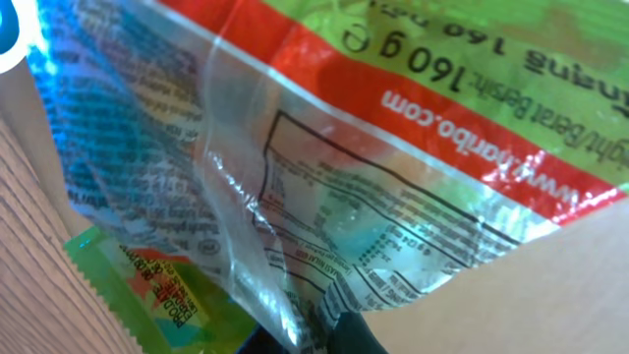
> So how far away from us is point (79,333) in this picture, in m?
Roughly 0.31 metres from the viewpoint.
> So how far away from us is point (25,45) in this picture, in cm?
Somewhere near 14 centimetres.
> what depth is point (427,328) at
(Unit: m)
Depth: 0.40 metres.
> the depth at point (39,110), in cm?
About 24 centimetres from the camera.
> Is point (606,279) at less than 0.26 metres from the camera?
No
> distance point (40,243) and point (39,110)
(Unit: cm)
Looks like 11 centimetres.
